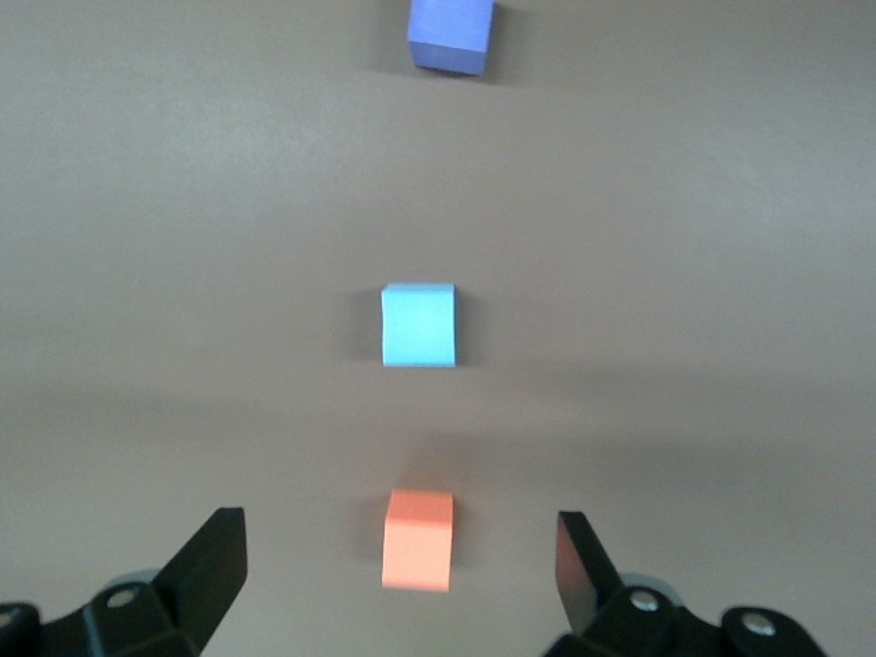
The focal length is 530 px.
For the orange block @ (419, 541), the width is 2.4 inches.
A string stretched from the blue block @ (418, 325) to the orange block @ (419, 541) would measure 7.7 inches.
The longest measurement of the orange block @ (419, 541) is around 3.5 inches.
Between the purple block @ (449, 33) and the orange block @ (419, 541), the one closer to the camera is the purple block.
